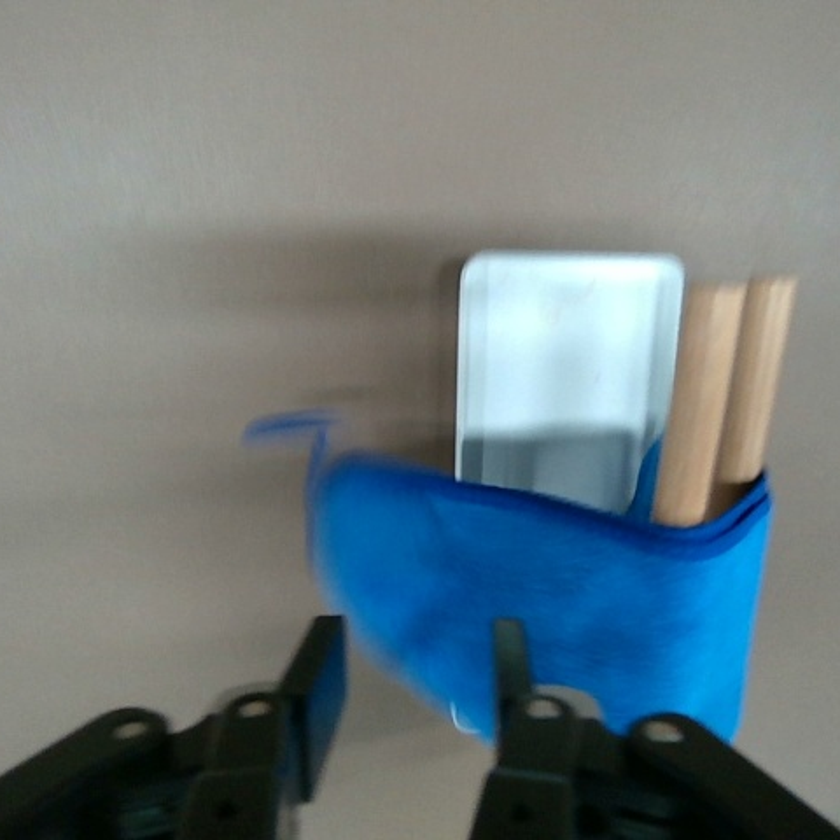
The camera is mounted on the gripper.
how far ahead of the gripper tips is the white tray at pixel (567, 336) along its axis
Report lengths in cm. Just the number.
16.2
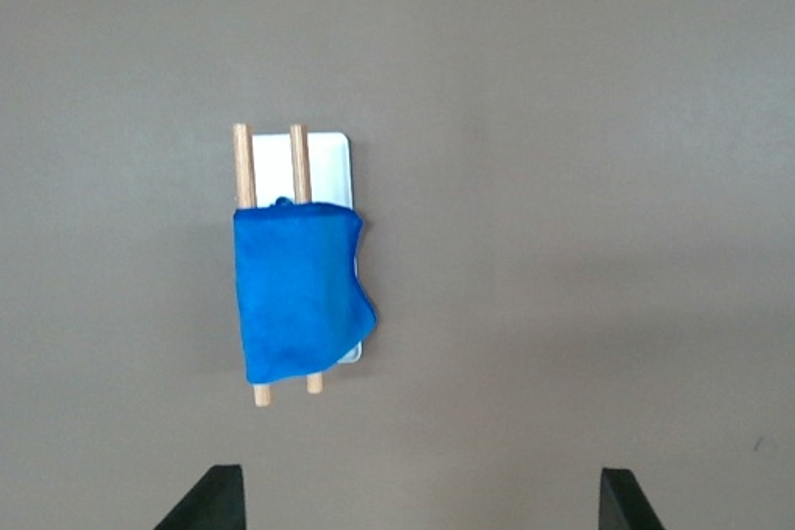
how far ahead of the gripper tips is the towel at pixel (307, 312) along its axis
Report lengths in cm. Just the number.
37.1
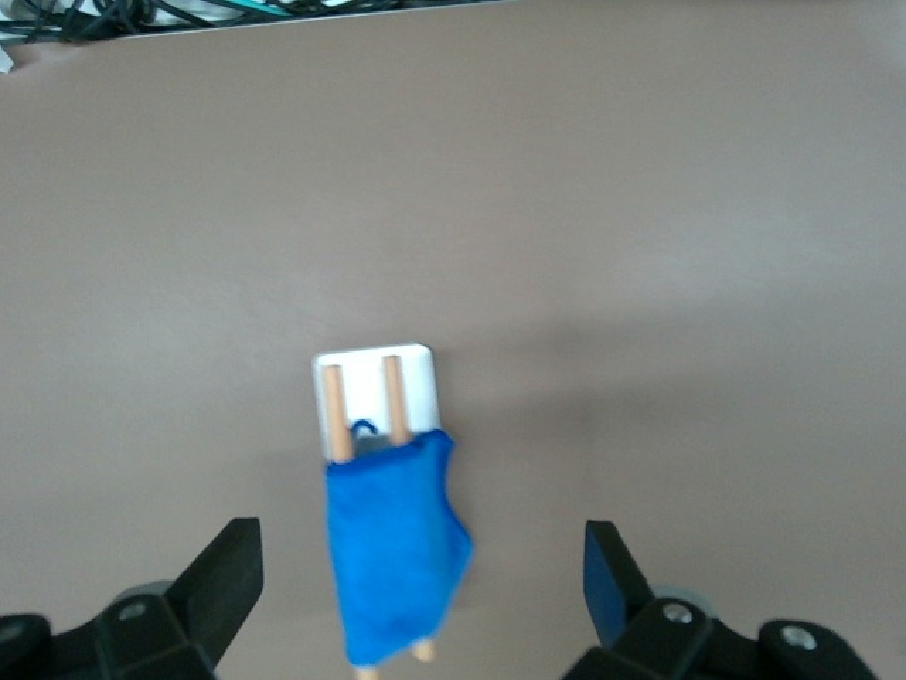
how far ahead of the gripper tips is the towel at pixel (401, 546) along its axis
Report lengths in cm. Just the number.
23.2
